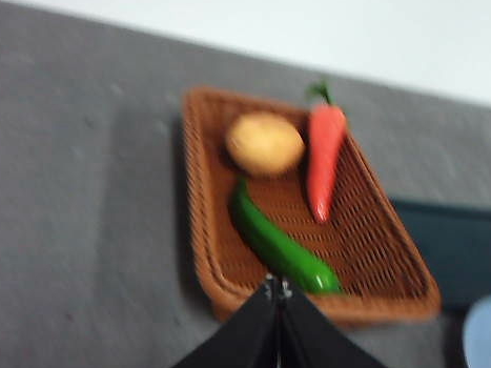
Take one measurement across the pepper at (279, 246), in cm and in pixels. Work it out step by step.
Physical span ≈ 3.2 cm
Edge pixels: (263, 262), (289, 237)
Span in pixels = √((289 − 263)² + (262 − 237)²) = 36 px
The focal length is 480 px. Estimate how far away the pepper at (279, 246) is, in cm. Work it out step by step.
Distance from the camera = focal length × physical span / span in pixels = 480 × 3.2 / 36 = 42.7 cm
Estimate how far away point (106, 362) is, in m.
0.310
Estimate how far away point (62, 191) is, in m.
0.410
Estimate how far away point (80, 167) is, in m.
0.441
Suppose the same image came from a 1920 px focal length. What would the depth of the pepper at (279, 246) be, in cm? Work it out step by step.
Distance from the camera = focal length × physical span / span in pixels = 1920 × 3.2 / 36 = 170.7 cm
